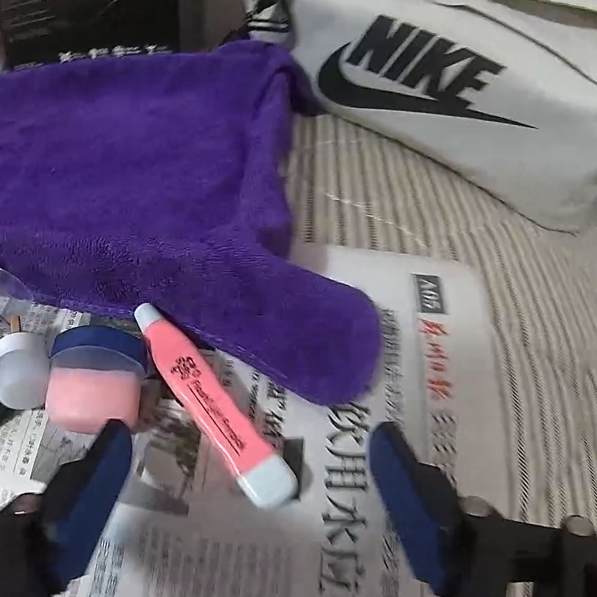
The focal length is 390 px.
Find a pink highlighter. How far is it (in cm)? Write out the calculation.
Location: (262, 473)
Opposite edges: (193, 419), (227, 393)
Apparent span = √((227 - 193)² + (419 - 393)²) = 43 px
Real span ≈ 1.4 cm
Depth = focal length · real span / apparent span = 390 · 1.4 / 43 = 12.7 cm
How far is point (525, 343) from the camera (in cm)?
15.8
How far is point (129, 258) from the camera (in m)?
0.129
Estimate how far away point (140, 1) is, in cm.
26.1
